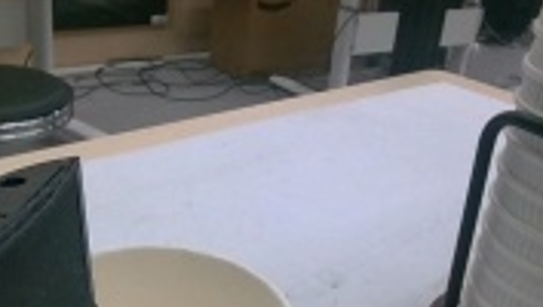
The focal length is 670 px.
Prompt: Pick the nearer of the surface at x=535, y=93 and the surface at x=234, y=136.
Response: The surface at x=535, y=93.

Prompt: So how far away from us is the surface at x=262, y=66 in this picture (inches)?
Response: 111 in.

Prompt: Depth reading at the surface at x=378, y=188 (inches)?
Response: 19 in.

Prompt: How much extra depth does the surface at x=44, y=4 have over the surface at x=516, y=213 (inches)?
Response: 66 in.

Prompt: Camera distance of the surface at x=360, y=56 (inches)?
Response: 108 in.

